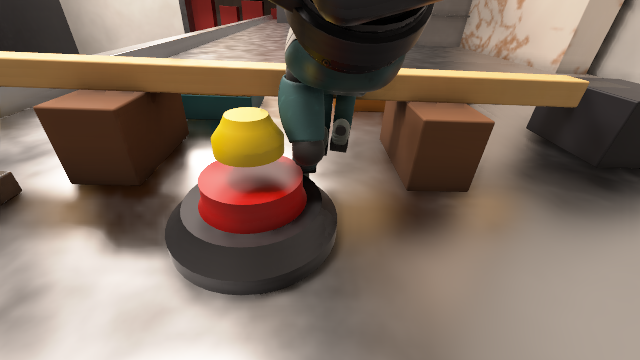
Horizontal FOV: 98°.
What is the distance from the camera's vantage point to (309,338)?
0.464ft

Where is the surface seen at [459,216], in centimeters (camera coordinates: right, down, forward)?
(11.6, 3.0, 23.2)

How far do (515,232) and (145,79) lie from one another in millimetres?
334

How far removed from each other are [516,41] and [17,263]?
53.86 inches

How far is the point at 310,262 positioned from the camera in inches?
6.70

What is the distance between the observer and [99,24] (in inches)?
145.94

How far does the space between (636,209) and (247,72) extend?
371 mm

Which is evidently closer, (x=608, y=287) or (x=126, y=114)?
(x=608, y=287)

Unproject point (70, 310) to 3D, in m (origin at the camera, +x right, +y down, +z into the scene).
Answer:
(-0.133, 0.069, 0.148)

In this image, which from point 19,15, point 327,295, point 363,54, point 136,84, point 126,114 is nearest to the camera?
point 363,54

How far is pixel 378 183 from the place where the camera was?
0.887 feet

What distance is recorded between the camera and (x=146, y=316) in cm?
14.7

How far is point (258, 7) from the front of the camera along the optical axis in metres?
3.013

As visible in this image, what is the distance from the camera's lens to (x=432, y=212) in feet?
0.771

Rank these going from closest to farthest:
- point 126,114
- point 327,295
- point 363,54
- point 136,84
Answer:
1. point 363,54
2. point 327,295
3. point 126,114
4. point 136,84

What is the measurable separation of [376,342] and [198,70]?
245 millimetres

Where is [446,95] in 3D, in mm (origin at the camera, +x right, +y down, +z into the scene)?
(119, -79, 262)

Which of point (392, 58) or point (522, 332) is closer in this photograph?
point (392, 58)

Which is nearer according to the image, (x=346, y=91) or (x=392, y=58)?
(x=392, y=58)

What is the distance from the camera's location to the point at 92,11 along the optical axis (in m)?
3.628

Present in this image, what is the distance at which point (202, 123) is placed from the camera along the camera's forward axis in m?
0.381

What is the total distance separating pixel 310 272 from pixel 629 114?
35.7 cm

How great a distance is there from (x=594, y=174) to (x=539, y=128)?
4.15 inches
